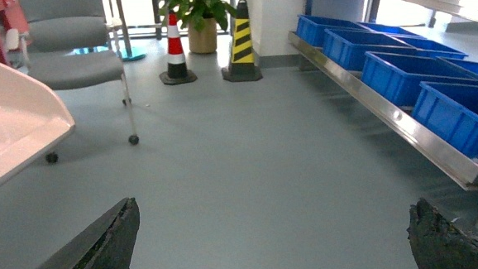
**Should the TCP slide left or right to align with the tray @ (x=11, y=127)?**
left

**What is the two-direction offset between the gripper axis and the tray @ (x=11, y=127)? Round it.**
21 centimeters left, 6 centimeters down

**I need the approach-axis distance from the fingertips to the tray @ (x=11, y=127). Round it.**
about 17 centimeters

